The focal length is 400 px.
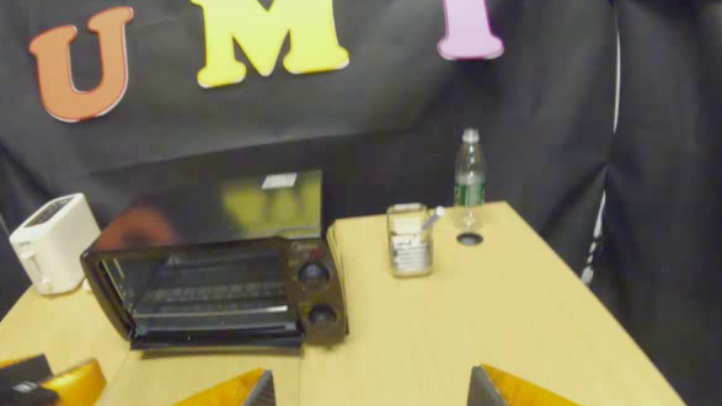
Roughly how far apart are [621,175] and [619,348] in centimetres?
74.1

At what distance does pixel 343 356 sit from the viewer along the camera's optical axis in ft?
1.58

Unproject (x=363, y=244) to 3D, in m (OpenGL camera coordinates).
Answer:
(0.005, -0.089, -0.745)

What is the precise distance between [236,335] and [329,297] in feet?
0.48

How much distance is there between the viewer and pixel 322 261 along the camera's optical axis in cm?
46.3

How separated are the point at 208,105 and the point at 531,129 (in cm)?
80.7

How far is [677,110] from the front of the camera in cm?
69.7

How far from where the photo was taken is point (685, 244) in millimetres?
720

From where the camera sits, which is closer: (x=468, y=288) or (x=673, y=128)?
(x=468, y=288)

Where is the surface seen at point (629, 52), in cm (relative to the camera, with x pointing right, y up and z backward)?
(72.5, 48.0, -80.9)

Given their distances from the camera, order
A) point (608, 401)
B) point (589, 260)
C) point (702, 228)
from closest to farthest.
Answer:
point (608, 401) → point (702, 228) → point (589, 260)

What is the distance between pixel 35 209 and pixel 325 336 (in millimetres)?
920

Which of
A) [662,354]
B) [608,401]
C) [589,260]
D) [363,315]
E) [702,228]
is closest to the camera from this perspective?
[608,401]

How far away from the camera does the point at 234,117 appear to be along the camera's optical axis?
2.834 feet

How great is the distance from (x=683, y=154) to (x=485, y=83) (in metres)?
0.54

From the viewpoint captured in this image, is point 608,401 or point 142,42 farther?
point 142,42

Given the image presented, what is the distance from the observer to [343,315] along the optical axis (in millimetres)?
496

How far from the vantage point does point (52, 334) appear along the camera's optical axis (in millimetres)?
508

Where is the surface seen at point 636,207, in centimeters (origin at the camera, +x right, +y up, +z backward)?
(76.3, -0.3, -89.5)

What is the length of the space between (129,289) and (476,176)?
0.65 m

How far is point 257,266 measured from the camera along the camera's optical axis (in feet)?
1.95

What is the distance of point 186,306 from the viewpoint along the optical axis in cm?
49.6

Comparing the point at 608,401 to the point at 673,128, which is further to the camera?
the point at 673,128
